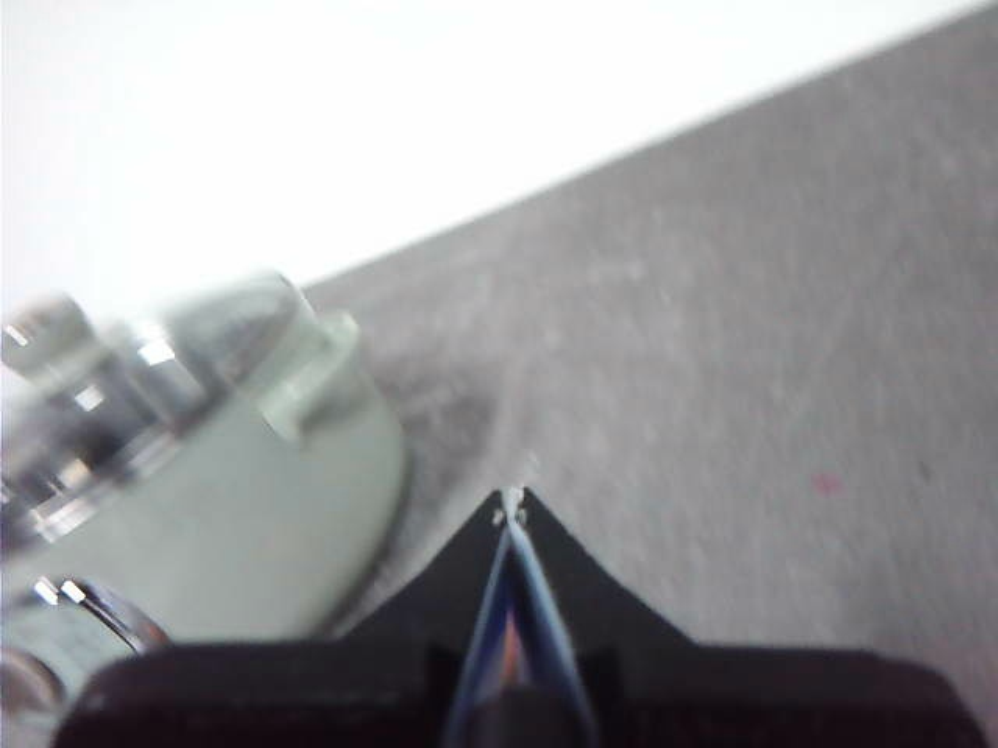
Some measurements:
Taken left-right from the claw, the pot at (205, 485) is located 13.2 cm to the left.
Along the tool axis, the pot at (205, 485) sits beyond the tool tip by 15.2 cm.
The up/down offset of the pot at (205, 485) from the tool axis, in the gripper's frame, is 8.4 cm down.
